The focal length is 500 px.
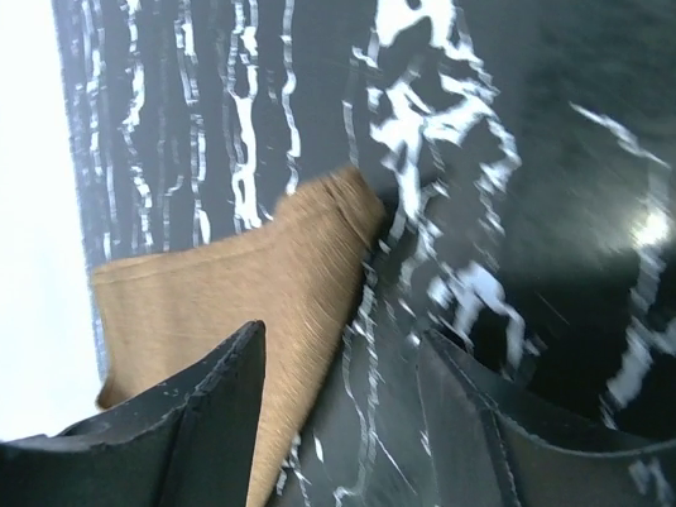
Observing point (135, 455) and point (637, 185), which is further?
point (637, 185)

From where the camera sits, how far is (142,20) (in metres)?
0.305

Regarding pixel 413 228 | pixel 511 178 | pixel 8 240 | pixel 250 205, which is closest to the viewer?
pixel 511 178

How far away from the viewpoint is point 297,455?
22.9cm

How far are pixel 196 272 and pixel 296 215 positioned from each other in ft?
0.483

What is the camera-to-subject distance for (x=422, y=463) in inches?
6.30

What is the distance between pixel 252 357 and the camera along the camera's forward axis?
0.129m

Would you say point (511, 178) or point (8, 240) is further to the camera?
point (8, 240)

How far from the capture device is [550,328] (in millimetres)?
117

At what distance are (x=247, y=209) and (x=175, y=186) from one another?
9.2 cm

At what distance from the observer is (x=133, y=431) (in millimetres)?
73

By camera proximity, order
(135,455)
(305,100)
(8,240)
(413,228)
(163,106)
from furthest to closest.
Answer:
(8,240) → (163,106) → (305,100) → (413,228) → (135,455)

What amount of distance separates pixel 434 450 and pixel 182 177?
224mm

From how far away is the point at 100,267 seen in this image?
49.5 centimetres

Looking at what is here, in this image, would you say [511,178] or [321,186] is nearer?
[511,178]

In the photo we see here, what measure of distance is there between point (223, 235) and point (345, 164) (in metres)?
0.109

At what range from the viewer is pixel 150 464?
0.064 m

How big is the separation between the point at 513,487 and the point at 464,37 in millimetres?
106

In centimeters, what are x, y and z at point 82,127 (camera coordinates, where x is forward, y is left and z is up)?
(47.3, 24.2, 12.0)

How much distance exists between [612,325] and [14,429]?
72.6 cm

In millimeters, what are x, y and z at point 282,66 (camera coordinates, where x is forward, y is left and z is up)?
(192, 21, 71)

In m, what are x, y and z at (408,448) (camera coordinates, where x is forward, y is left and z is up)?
(0.165, -0.024, -0.066)

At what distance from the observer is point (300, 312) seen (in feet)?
0.570
